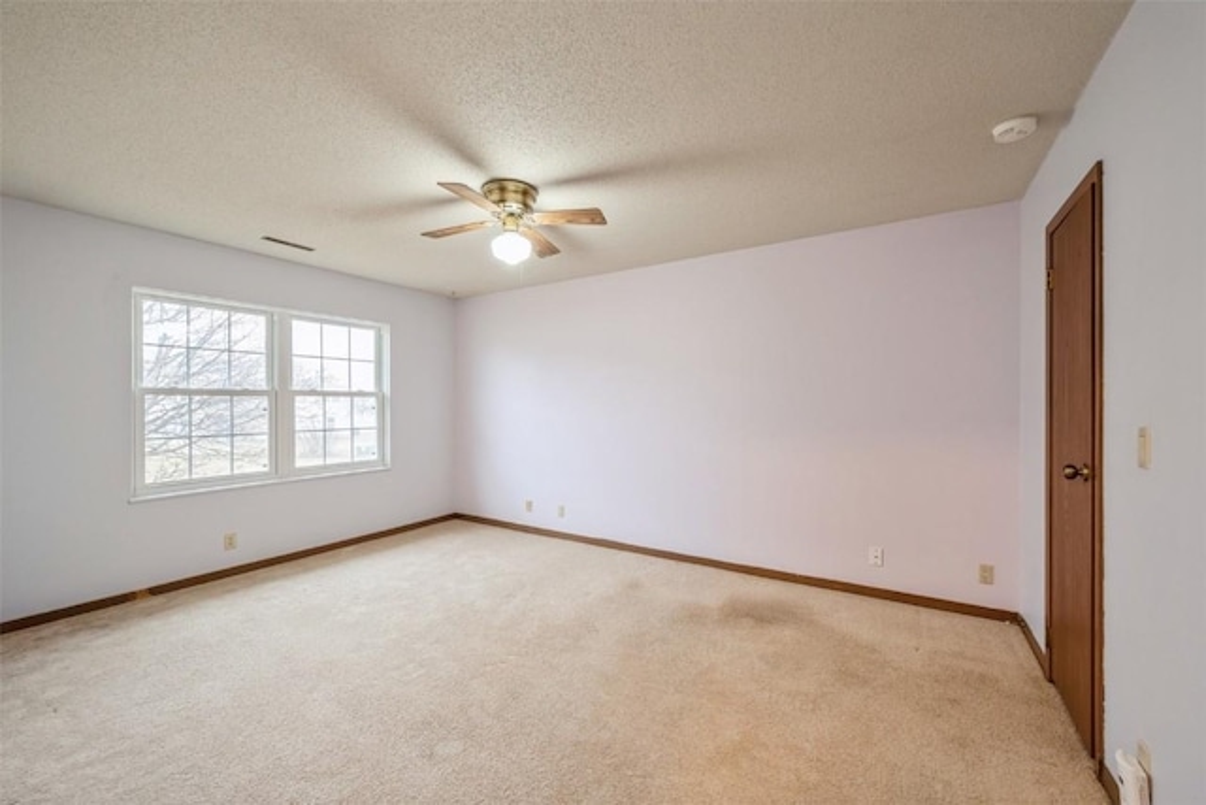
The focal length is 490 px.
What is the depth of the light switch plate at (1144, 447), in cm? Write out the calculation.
Edges: (1144, 426), (1144, 469)
True span ≈ 12.0 cm
Apparent span = 469 - 426 = 43 px
Distance from the camera = focal length · true span / apparent span = 490 · 12.0 / 43 = 136.7 cm
